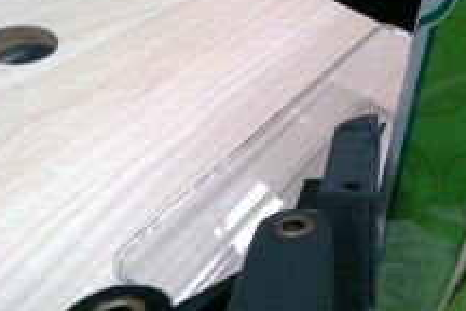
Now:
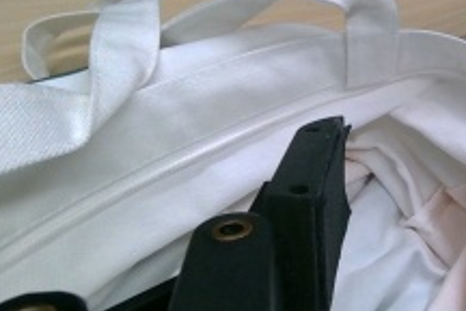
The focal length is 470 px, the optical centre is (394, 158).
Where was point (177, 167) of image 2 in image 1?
out of view
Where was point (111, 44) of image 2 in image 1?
out of view
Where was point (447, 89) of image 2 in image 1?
out of view
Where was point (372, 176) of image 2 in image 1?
out of view
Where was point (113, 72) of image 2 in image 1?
out of view
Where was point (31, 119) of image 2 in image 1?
out of view
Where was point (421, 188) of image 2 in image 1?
out of view
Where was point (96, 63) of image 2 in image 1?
out of view
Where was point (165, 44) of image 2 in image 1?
out of view
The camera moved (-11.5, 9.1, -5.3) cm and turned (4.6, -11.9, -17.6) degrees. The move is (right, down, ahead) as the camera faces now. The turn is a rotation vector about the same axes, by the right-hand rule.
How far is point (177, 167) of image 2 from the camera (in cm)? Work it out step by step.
Same point in image 1: out of view, so can't triangulate
Estimated depth ≈ 18.1 cm
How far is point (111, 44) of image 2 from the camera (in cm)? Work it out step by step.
Same point in image 1: out of view, so can't triangulate
Estimated depth ≈ 17.3 cm
